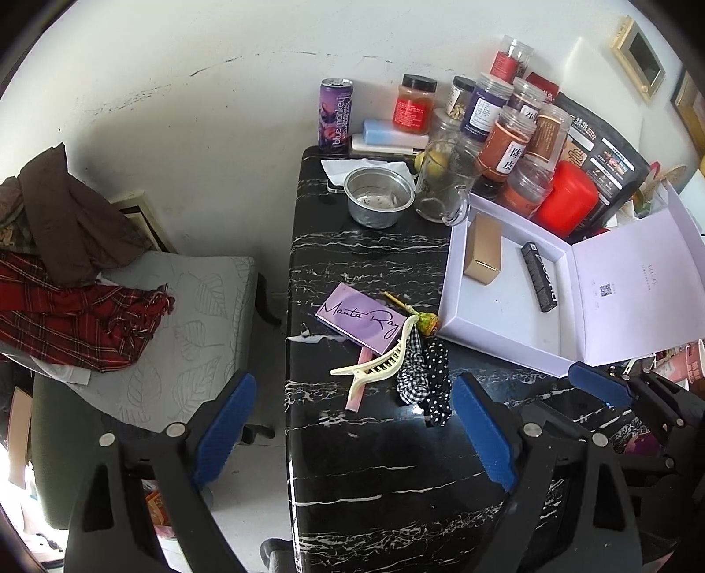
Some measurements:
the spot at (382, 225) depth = 36.5 cm
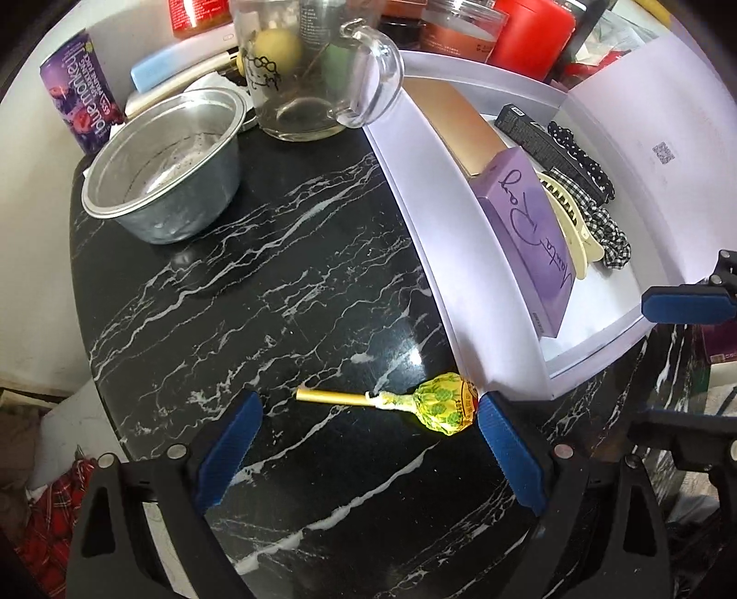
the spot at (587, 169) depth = 17.2 cm
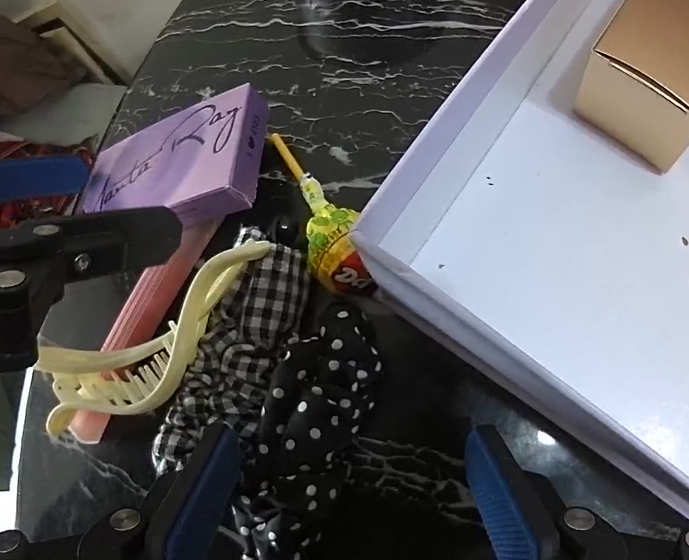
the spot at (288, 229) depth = 14.4 cm
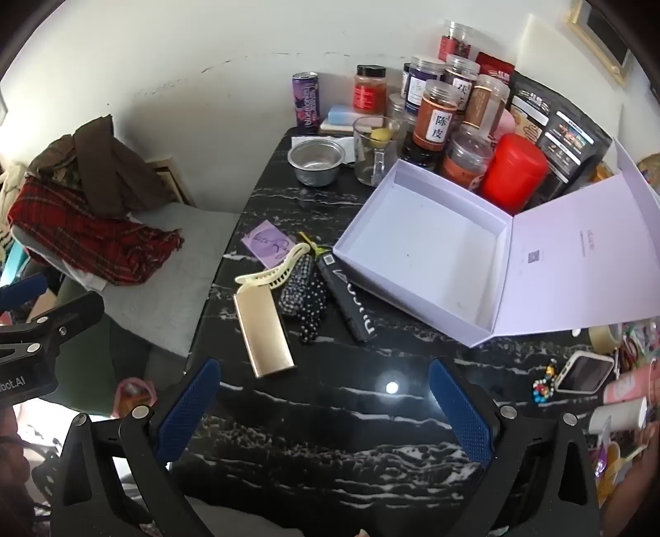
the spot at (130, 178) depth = 58.6 cm
